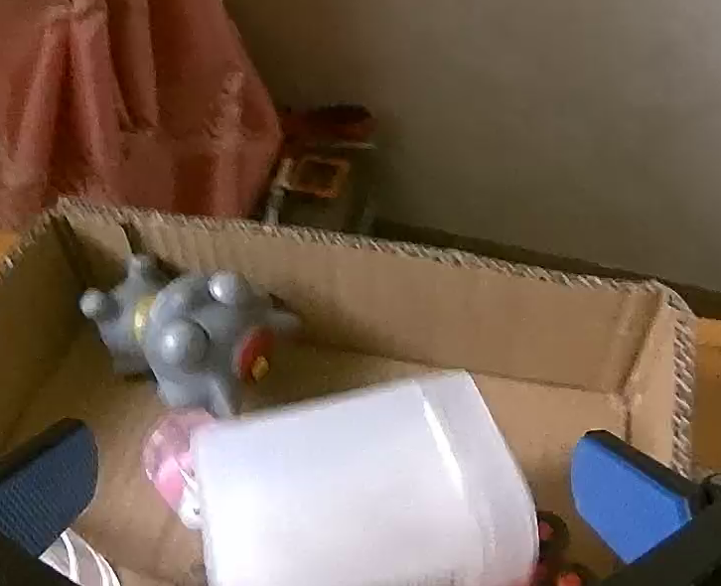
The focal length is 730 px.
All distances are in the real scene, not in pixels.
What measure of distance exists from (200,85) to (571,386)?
518 mm

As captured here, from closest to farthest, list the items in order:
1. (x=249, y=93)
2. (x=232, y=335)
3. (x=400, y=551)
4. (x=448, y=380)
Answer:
(x=400, y=551) < (x=448, y=380) < (x=232, y=335) < (x=249, y=93)

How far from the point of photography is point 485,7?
759 millimetres

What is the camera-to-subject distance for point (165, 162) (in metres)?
0.707

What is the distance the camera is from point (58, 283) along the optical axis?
11.83 inches

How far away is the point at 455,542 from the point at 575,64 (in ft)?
2.280

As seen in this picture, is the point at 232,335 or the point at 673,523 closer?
the point at 673,523

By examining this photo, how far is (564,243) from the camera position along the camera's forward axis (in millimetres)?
974

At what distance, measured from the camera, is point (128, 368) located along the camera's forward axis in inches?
11.63

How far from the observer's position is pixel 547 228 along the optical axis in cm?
96.5

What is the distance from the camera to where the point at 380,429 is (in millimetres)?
211

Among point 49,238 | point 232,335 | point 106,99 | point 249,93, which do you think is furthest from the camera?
point 249,93

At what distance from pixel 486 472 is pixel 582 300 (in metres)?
0.083

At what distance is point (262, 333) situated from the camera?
27.6 cm

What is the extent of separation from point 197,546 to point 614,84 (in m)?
0.701

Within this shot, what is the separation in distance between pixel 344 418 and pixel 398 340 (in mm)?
88

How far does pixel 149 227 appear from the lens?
288 millimetres

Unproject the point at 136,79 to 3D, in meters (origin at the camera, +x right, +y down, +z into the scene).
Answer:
(-0.195, -0.185, 0.608)

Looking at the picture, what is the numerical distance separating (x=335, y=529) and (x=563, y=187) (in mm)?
785

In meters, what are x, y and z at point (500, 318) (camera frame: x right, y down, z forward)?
(0.052, 0.010, 0.275)

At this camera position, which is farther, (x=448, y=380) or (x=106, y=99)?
(x=106, y=99)

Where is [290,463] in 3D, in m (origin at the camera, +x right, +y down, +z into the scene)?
(-0.019, 0.048, 0.203)

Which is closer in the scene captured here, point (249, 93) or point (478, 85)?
point (249, 93)
